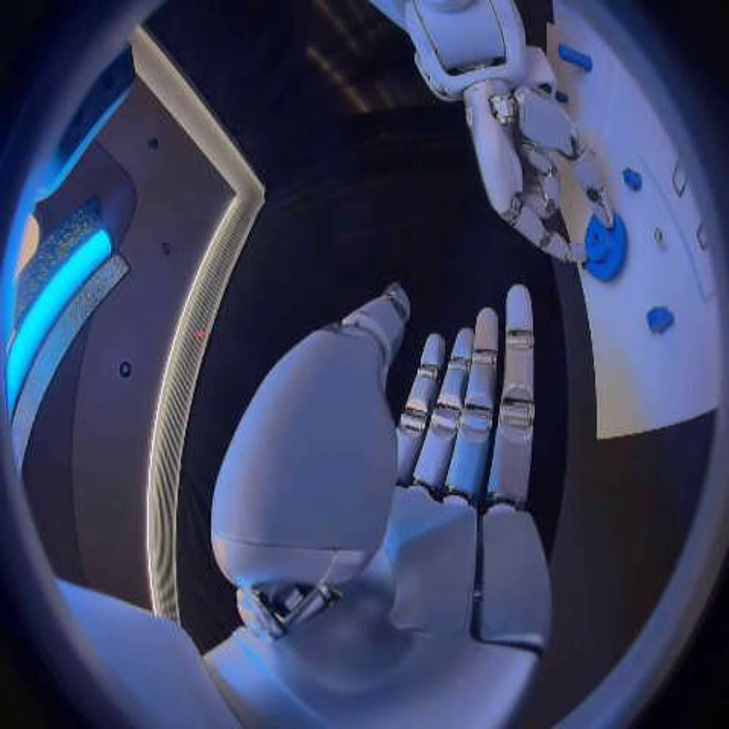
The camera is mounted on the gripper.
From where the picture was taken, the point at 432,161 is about 812 mm away.
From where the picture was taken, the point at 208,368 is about 1042 mm away.
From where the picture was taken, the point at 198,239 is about 1017 mm away.
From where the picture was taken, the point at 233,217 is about 1187 mm away.
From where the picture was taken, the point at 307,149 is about 1107 mm away.
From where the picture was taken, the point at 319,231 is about 952 mm away.
